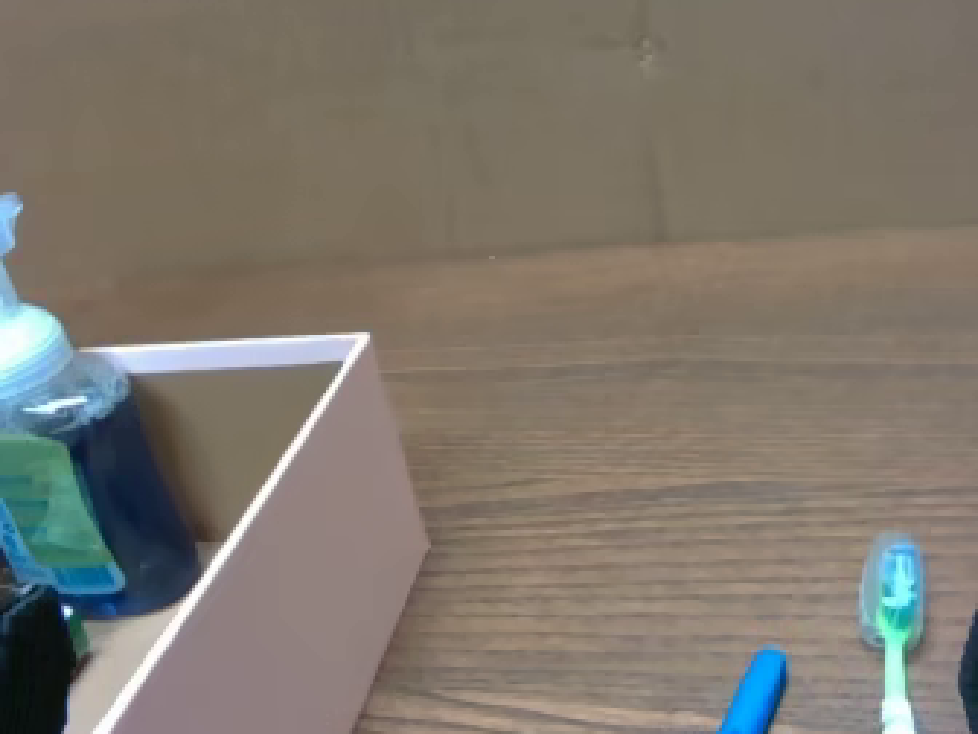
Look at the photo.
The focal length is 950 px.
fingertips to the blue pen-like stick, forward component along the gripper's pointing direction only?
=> 13.4 cm in the pointing direction.
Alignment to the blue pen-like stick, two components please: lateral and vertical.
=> Move 7.3 cm right and 16.2 cm down.
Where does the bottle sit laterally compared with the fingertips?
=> Should be 17.4 cm left.
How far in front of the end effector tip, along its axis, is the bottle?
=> 22.6 cm or so.
